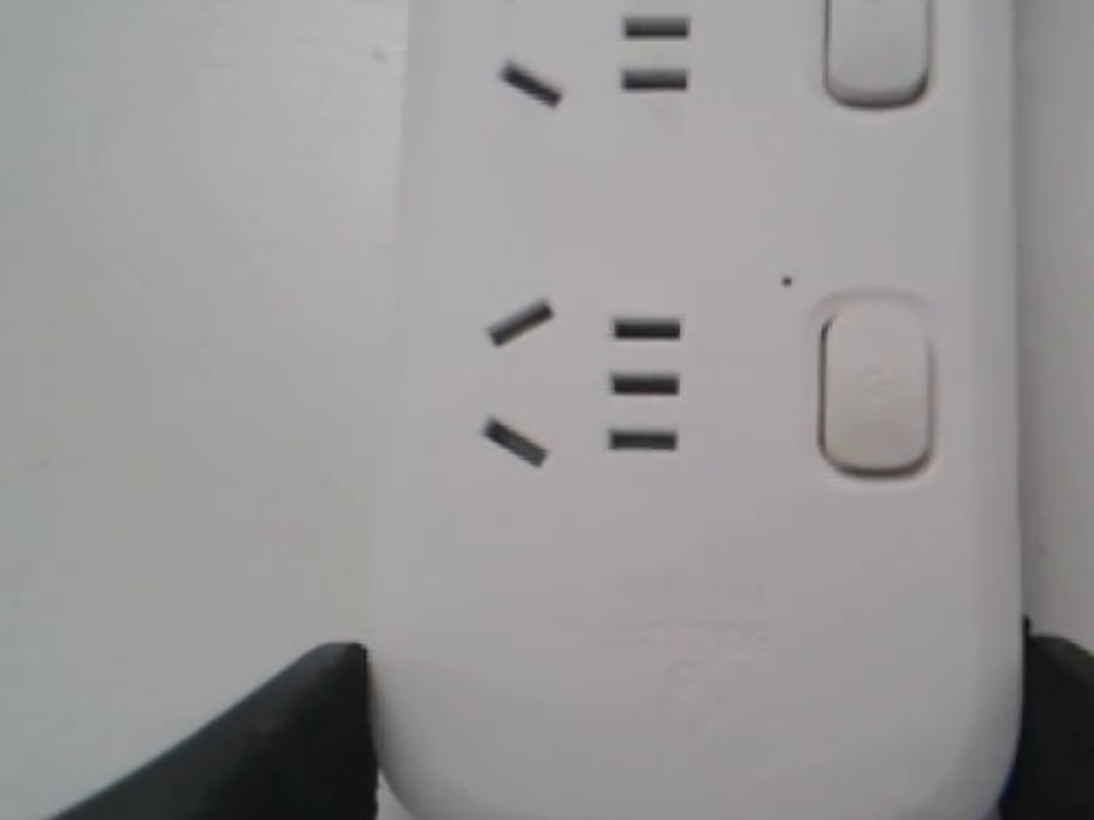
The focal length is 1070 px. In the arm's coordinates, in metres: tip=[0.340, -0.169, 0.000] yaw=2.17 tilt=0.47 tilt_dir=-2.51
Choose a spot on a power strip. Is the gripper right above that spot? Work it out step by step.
Power strip: pixel (689, 500)
Where the gripper would land: (697, 761)
Gap right in the image ≈ 0.000 m
Gap up in the image ≈ 0.028 m
Image right, in the arm's axes = (cos(yaw), sin(yaw)) = (cos(2.17), sin(2.17)) = (-0.564, 0.826)
Image up, in the arm's axes = (-sin(yaw), cos(yaw)) = (-0.826, -0.564)
Move = gap right × image right + gap up × image up = 0.000 × (-0.564, 0.826) + 0.028 × (-0.826, -0.564) = (-0.023, -0.016) m
Goal = tip + move = (0.340, -0.169) + (-0.023, -0.016) = (0.317, -0.185) m
Length of the move = √((-0.023)² + (-0.016)²) = 0.028 m
Lined up (within 0.02 m)? 0.028 ≥ 0.02, so no
